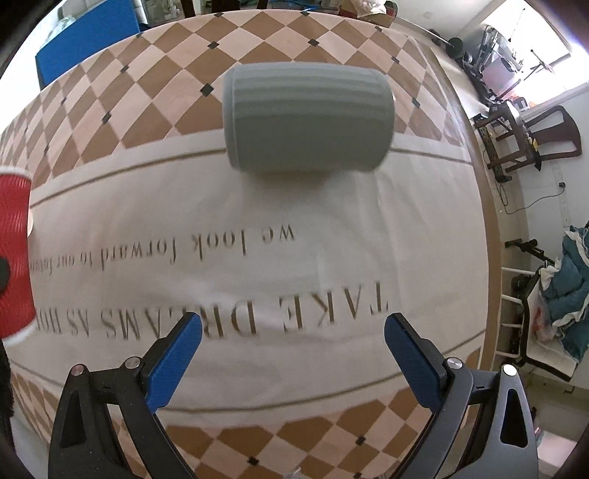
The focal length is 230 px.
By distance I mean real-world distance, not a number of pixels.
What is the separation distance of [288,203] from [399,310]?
0.464 feet

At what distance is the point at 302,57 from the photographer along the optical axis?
0.621 ft

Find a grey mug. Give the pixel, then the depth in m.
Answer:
(309,119), 0.110 m

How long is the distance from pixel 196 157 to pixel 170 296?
0.118m

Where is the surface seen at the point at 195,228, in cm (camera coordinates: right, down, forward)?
(-7.8, -1.7, 16.9)

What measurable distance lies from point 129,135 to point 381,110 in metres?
0.221

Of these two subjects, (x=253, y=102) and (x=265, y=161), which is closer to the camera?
(x=253, y=102)

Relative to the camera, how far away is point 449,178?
212 millimetres

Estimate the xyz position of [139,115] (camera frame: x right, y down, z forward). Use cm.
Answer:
(-15.6, -13.7, 16.1)

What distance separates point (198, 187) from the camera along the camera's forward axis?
17.0 centimetres

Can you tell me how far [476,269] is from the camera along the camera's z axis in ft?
0.704

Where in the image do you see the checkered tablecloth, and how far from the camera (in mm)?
[257, 228], 177 mm

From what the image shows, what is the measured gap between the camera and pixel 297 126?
0.113m

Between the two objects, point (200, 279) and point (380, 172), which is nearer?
point (200, 279)

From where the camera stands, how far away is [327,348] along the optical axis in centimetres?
18.2

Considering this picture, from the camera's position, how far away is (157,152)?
0.165 meters

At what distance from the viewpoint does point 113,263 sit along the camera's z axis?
15.5cm

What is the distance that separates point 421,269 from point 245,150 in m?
0.191

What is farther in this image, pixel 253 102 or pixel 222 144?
pixel 222 144
